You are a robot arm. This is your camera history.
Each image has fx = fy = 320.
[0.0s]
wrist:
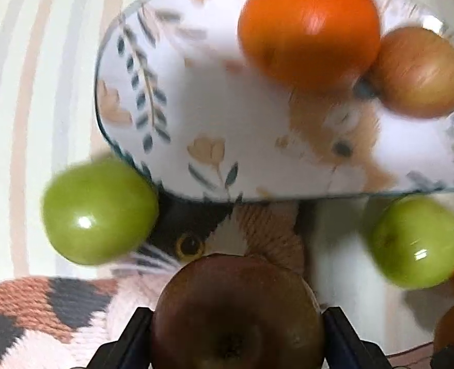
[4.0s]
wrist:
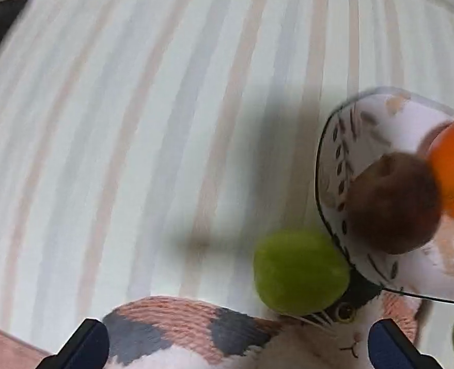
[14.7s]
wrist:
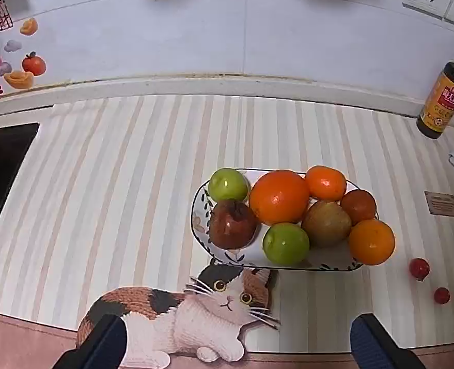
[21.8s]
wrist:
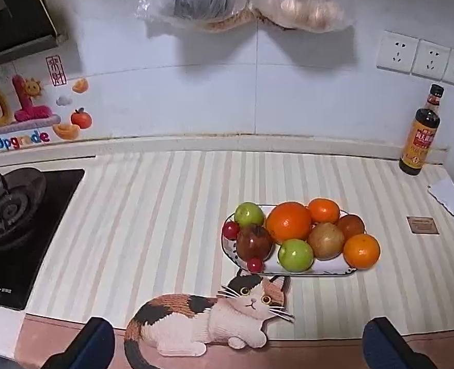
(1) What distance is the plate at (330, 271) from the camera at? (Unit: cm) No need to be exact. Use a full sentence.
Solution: The plate at (330, 271) has a depth from the camera of 51cm.
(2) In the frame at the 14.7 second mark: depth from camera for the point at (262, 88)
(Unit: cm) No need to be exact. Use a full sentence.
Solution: The depth at the point at (262, 88) is 61cm.
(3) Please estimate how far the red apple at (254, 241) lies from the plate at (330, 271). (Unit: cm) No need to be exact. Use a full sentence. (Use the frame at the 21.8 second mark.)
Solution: The distance of the red apple at (254, 241) from the plate at (330, 271) is about 15cm.
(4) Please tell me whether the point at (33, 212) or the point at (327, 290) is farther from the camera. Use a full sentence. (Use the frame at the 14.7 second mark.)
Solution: Of the point at (33, 212) and the point at (327, 290), the more remote from the camera is the point at (33, 212).
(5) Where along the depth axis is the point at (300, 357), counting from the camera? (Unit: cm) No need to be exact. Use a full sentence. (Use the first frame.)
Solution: In camera coordinates, the point at (300, 357) has a depth of 8cm.
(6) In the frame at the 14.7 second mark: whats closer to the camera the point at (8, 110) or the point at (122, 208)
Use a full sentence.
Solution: Between the point at (122, 208) and the point at (8, 110), the nearer to the camera turns out to be the point at (122, 208).
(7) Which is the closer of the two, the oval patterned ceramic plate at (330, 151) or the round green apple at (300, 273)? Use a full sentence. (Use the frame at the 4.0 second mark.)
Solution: Of the two, the oval patterned ceramic plate at (330, 151) and the round green apple at (300, 273), the one nearest the camera is the round green apple.
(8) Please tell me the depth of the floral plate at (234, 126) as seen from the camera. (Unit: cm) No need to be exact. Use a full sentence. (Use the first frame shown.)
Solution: In camera coordinates, the floral plate at (234, 126) has a depth of 18cm.
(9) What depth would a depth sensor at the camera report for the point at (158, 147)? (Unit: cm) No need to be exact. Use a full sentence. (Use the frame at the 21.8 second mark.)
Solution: Along the camera's viewing axis, the point at (158, 147) is 80cm out.
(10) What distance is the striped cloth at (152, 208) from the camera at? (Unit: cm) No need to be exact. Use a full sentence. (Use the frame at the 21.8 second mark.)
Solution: Seen from the camera, the striped cloth at (152, 208) lies at a depth of 66cm.
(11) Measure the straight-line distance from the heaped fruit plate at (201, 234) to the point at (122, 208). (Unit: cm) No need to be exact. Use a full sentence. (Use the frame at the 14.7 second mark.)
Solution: In the real scene, the heaped fruit plate at (201, 234) and the point at (122, 208) are separated by 14cm, point to point.
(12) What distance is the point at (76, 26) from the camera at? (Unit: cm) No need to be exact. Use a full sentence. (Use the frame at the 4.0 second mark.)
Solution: Along the camera's viewing axis, the point at (76, 26) is 29cm out.
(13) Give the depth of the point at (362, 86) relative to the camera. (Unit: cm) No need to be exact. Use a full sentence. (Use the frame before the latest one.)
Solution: Seen from the camera, the point at (362, 86) lies at a depth of 59cm.
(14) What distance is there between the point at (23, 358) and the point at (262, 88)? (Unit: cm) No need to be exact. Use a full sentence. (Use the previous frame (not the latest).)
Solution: The vector from the point at (23, 358) to the point at (262, 88) has a length of 63cm.
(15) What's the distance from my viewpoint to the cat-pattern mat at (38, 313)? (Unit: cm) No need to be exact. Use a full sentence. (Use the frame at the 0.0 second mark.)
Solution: The camera's distance to the cat-pattern mat at (38, 313) comes out to 17cm.
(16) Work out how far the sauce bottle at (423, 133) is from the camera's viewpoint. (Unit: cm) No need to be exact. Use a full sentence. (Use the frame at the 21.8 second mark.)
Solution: The range from the camera to the sauce bottle at (423, 133) is 64cm.
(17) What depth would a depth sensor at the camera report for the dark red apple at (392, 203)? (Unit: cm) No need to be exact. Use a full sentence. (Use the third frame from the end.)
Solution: The distance between the lens and the dark red apple at (392, 203) is 16cm.
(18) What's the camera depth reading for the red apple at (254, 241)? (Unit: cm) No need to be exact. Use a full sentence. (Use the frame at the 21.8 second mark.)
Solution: The red apple at (254, 241) sits 51cm from the camera.
